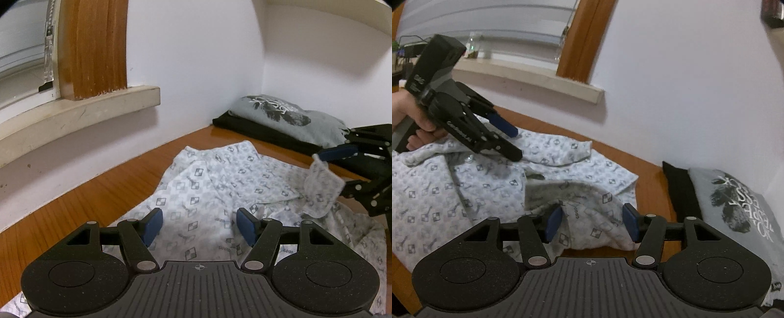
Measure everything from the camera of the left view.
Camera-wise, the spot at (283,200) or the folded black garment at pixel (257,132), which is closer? The spot at (283,200), it seems.
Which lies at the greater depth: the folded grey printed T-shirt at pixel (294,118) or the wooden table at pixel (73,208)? That would be the folded grey printed T-shirt.
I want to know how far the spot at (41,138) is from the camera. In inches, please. I'd say 5.2 inches.
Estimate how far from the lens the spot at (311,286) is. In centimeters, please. I'd say 4.3 centimeters.
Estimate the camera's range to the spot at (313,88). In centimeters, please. It's 53.5 centimeters away.
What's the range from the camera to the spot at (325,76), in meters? I'd estimate 0.486 meters.
